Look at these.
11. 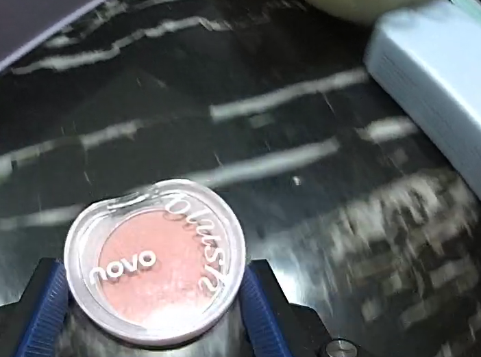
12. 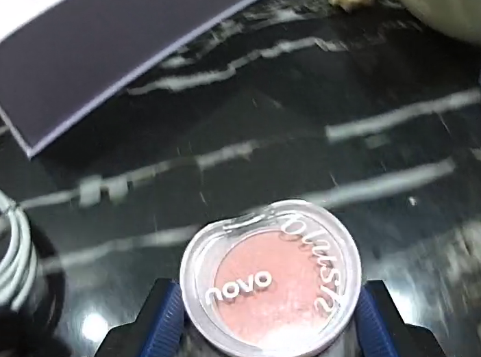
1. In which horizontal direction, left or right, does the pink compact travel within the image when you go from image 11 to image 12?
Right
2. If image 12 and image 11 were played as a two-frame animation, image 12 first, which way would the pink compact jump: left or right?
Left
